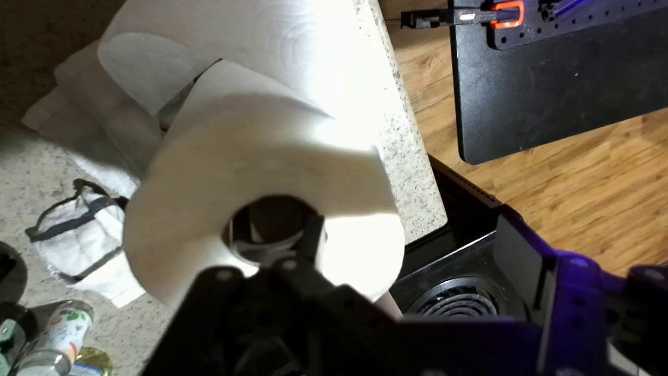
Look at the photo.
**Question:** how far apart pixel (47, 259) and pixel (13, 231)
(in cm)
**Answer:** 6.8

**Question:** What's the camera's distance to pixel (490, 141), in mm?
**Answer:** 549

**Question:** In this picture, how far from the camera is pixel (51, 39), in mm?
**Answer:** 366

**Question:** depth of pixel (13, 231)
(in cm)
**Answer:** 42.9

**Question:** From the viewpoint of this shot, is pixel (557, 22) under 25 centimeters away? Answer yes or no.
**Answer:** no

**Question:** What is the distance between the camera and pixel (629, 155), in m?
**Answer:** 1.791

